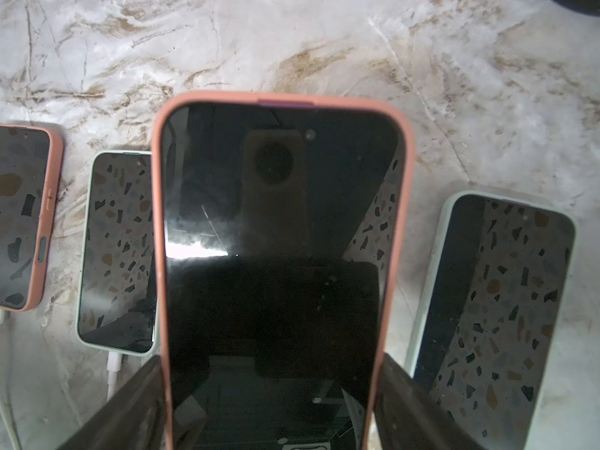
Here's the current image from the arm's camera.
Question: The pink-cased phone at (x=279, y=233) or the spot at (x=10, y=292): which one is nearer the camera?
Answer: pink-cased phone at (x=279, y=233)

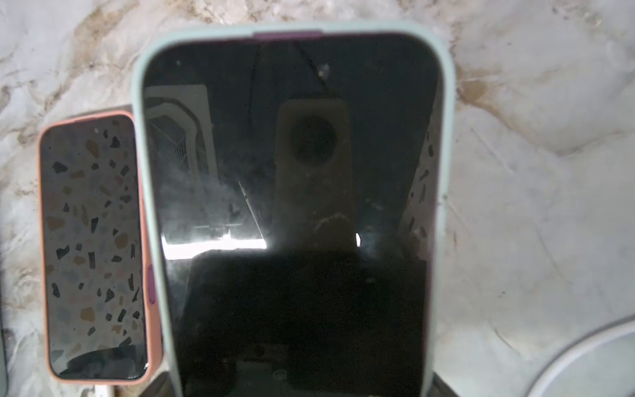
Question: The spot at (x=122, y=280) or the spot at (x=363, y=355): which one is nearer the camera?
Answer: spot at (x=363, y=355)

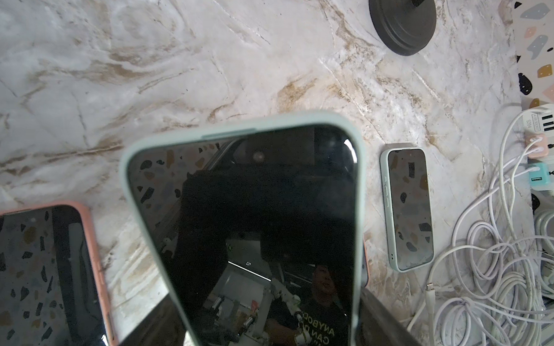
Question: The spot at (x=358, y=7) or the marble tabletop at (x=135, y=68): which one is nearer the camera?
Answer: marble tabletop at (x=135, y=68)

